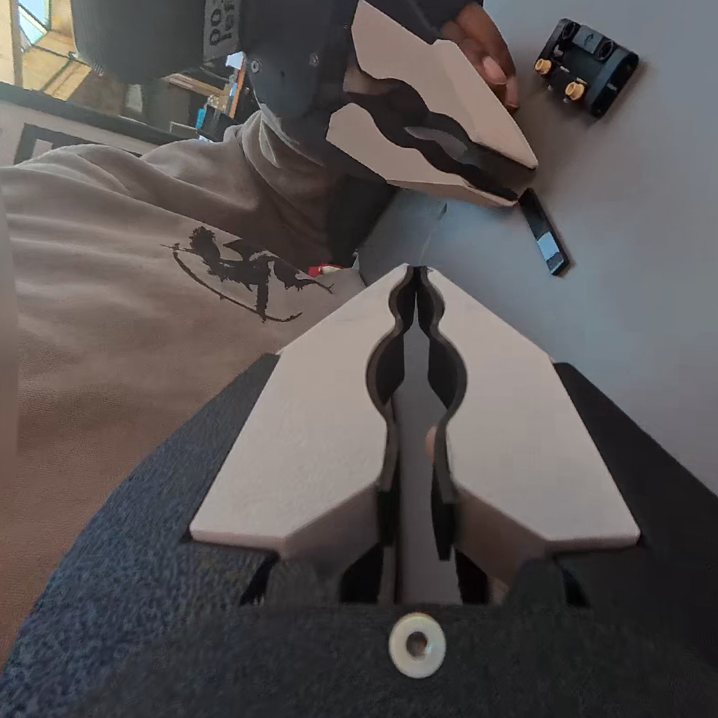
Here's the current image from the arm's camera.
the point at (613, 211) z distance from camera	6 in
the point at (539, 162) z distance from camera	8 in
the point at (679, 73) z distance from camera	5 in
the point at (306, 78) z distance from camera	9 in
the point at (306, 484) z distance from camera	3 in
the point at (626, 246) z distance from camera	6 in
